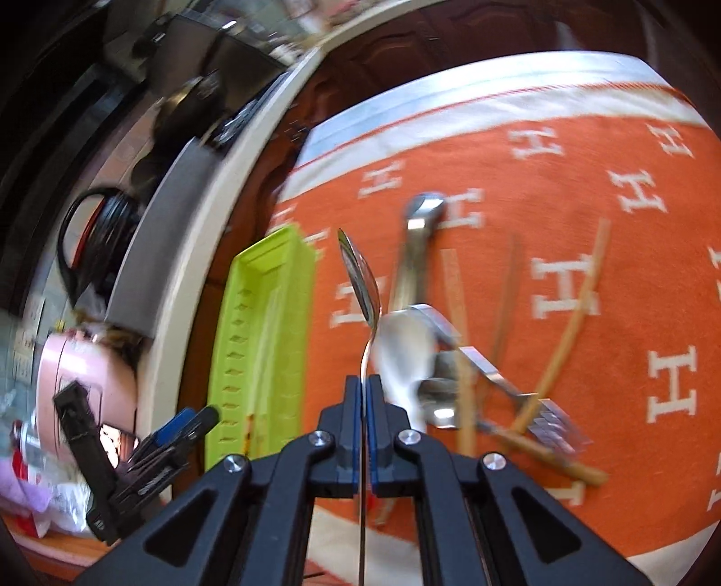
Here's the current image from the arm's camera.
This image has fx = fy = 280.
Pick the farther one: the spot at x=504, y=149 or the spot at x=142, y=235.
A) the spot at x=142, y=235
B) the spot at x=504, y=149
A) the spot at x=142, y=235
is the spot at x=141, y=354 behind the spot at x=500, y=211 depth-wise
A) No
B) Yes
B) Yes
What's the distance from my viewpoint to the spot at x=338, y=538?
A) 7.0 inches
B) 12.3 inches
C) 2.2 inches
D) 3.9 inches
A) 7.0 inches
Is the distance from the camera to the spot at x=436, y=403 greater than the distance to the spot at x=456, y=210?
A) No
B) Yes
A) No
